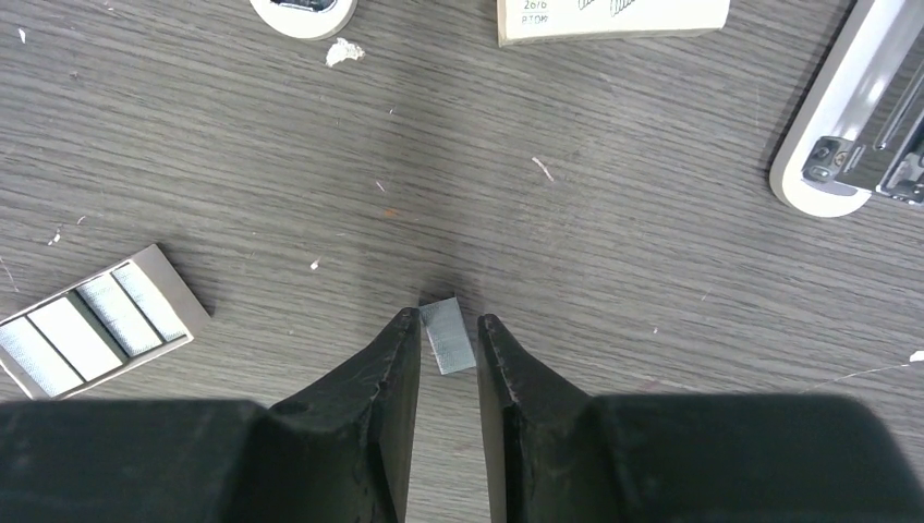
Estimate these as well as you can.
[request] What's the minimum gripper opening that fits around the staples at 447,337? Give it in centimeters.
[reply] 1.3 cm
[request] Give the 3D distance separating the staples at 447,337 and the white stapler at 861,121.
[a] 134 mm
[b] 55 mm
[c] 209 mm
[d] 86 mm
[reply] a
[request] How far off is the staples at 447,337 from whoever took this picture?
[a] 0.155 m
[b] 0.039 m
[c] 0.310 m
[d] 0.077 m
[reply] a
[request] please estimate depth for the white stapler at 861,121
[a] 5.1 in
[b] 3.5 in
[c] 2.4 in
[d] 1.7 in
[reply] a
